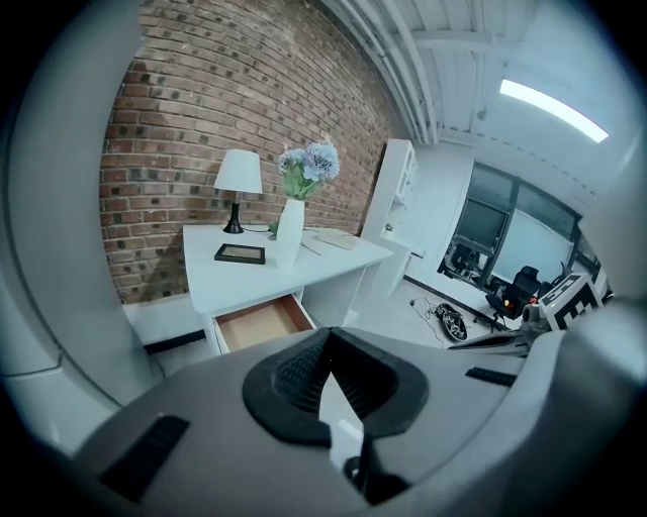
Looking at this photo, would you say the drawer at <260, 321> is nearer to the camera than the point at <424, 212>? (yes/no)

Yes.

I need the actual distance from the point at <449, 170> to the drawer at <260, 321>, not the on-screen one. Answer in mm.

3343mm.

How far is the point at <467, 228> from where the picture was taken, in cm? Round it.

219cm.

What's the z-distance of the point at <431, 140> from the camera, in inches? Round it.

77in.

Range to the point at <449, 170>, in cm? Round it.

203cm.

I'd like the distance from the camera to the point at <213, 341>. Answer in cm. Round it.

35cm.

